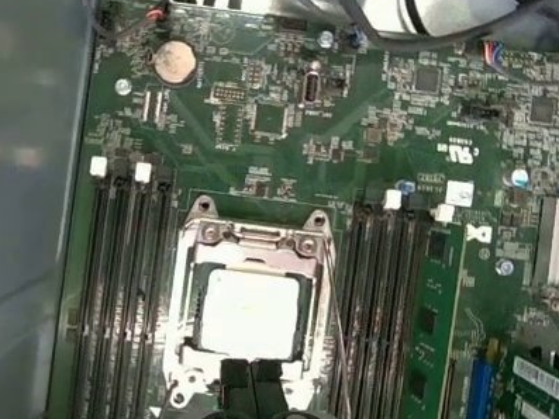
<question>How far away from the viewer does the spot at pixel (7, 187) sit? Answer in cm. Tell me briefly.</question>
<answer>Looks like 18.2 centimetres.</answer>
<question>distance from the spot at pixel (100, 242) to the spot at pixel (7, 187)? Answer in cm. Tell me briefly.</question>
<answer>Estimated: 8.5 centimetres.</answer>
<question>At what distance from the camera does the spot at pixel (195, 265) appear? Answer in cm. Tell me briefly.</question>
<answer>26.5 centimetres.</answer>
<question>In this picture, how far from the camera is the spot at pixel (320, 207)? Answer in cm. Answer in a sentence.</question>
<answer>It's about 27.5 centimetres away.</answer>
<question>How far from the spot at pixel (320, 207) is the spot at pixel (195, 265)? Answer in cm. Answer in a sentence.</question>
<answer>It comes to 6.6 centimetres.</answer>
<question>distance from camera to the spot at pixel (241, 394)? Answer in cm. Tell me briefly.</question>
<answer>13.8 centimetres, roughly.</answer>
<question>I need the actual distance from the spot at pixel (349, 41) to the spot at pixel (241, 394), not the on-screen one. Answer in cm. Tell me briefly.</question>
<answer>Roughly 18.7 centimetres in a straight line.</answer>
